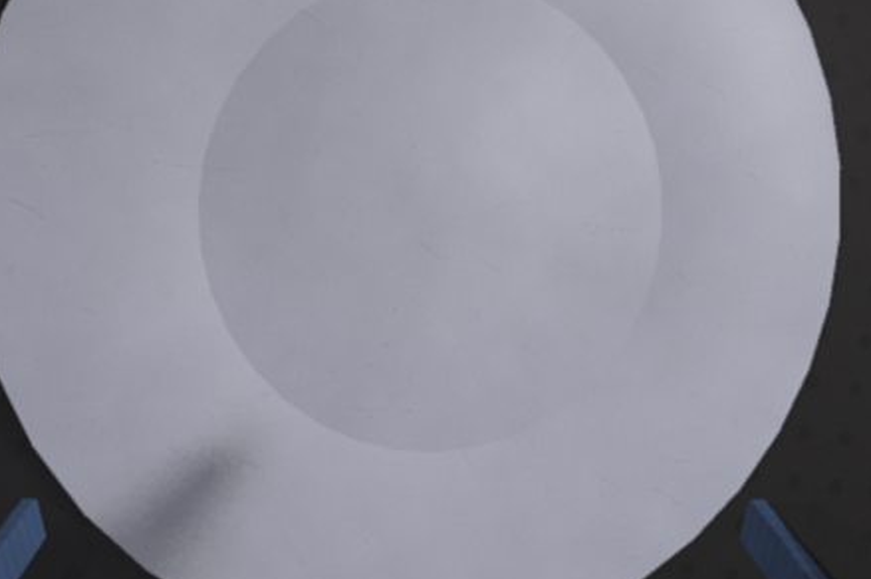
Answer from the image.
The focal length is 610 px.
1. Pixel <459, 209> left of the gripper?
no
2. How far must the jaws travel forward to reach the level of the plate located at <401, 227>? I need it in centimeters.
11.5 cm
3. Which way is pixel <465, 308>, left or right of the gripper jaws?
right
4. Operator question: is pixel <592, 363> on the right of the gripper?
yes
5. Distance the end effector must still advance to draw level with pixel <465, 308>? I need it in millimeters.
111 mm
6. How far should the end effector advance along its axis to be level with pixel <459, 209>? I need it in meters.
0.120 m
